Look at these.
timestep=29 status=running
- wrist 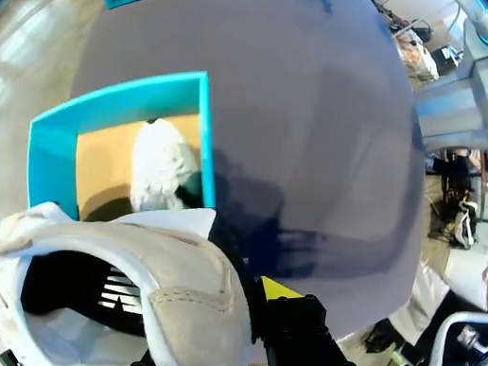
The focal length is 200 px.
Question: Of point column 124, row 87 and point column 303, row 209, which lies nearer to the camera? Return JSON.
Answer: {"answer": "point column 124, row 87"}

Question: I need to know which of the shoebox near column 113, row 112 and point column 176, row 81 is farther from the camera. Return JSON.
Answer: {"answer": "shoebox near column 113, row 112"}

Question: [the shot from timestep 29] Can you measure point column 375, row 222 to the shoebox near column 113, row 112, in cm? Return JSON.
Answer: {"answer_cm": 58.6}

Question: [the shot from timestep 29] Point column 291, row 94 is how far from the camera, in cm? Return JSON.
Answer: {"answer_cm": 37.3}

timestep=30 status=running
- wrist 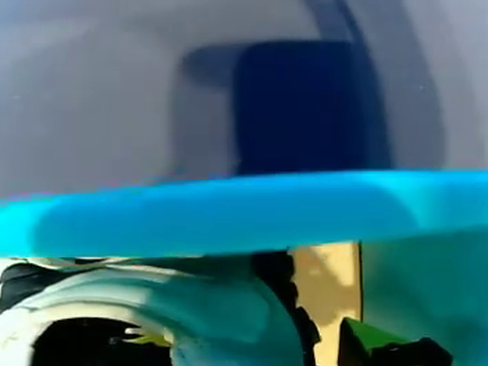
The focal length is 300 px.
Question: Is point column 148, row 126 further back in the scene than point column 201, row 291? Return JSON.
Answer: {"answer": true}

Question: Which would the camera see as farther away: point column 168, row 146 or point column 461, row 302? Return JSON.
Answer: {"answer": "point column 168, row 146"}

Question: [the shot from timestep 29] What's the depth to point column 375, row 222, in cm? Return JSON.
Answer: {"answer_cm": 40.5}

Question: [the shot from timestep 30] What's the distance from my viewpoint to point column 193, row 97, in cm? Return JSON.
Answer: {"answer_cm": 17.9}

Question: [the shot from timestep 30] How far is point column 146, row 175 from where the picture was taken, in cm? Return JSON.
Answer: {"answer_cm": 17.7}

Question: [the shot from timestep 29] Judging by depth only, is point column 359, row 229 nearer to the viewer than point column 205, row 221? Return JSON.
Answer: {"answer": false}

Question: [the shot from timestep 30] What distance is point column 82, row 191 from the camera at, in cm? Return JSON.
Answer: {"answer_cm": 17.8}

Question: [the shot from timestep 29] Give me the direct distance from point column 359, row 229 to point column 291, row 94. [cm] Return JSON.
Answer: {"answer_cm": 33.0}

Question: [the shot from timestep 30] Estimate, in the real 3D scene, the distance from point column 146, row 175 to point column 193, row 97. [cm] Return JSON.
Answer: {"answer_cm": 5.7}

